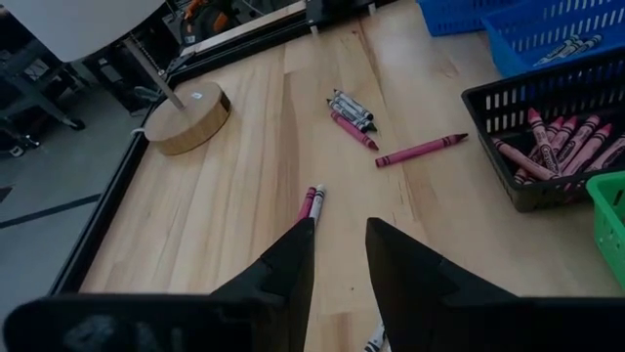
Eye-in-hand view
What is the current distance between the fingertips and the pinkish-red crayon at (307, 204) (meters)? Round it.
The pinkish-red crayon at (307, 204) is 0.21 m away.

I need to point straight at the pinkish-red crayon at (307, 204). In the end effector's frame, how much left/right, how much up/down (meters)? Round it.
Move the gripper 0.02 m to the left and 0.08 m down.

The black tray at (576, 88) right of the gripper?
Yes

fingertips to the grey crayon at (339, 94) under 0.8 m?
Yes

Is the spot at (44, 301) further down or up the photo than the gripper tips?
The spot at (44, 301) is further down in the photo.

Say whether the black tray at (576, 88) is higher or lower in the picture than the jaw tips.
The black tray at (576, 88) is higher in the picture.

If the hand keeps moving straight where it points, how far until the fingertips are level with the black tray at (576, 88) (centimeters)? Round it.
Estimated 17 cm.

